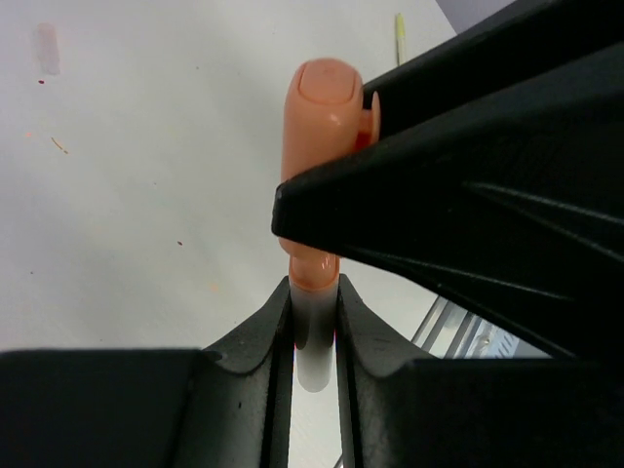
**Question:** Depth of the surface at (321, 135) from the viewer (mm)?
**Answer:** 67 mm

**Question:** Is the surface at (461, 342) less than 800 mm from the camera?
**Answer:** yes

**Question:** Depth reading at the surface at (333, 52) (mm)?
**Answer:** 419 mm

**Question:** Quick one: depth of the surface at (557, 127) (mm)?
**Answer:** 49 mm

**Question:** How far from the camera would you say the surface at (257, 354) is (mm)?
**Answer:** 77 mm

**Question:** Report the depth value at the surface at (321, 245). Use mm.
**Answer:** 77 mm

